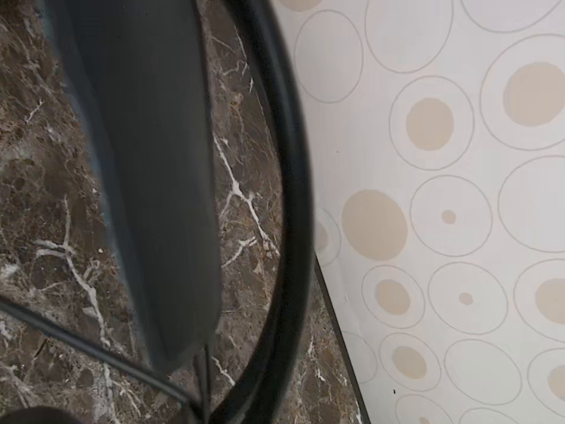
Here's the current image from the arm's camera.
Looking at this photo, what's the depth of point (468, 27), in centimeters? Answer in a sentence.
Looking through the camera, point (468, 27) is about 43.5 centimeters away.
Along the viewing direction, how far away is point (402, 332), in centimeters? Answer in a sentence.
The estimated depth of point (402, 332) from the camera is 61.6 centimeters.
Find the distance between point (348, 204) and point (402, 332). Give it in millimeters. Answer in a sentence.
The direct distance between point (348, 204) and point (402, 332) works out to 210 millimeters.
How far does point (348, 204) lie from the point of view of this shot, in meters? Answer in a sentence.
From the lens, point (348, 204) is about 0.603 meters away.
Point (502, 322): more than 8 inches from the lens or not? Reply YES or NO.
YES
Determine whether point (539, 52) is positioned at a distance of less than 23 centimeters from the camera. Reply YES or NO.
NO
